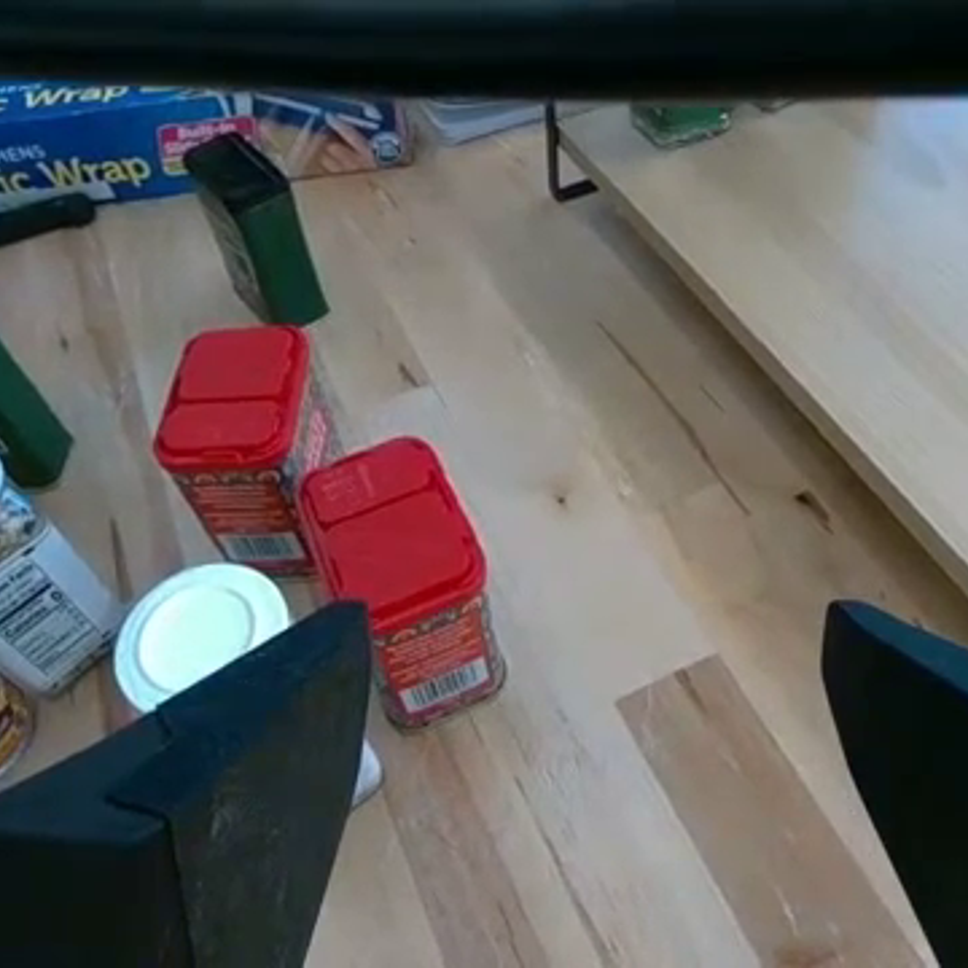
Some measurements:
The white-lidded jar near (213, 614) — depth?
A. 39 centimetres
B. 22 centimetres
B
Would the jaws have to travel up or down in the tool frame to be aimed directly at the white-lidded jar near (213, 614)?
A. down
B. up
A
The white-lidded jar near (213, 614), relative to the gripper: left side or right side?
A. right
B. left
B
